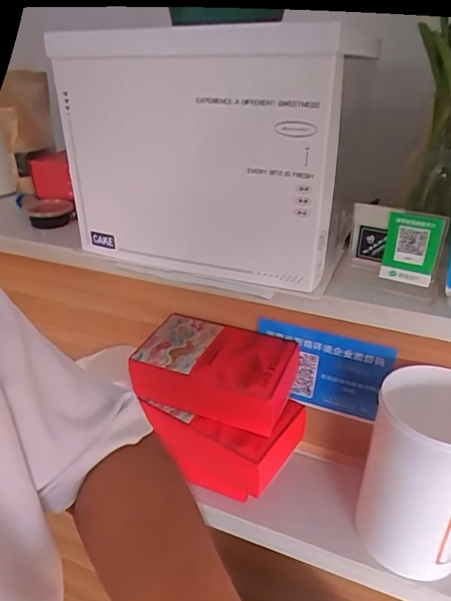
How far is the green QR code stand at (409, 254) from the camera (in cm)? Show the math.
Edges: (420, 213), (405, 283)
Physical span ≈ 7.7 cm
Span in the image = sqrt((420 - 405)^2 + (283 - 213)^2) = 72 px
Focal length ≈ 450 px
Depth = focal length * physical span / span in the image = 450 * 7.7 / 72 = 48.1 cm
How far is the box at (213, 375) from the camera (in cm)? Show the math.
Edges: (134, 351), (288, 398)
Physical span ≈ 21.0 cm
Span in the image = sqrt((288 - 134)^2 + (398 - 351)^2) = 161 px
Depth = focal length * physical span / span in the image = 450 * 21.0 / 161 = 58.7 cm
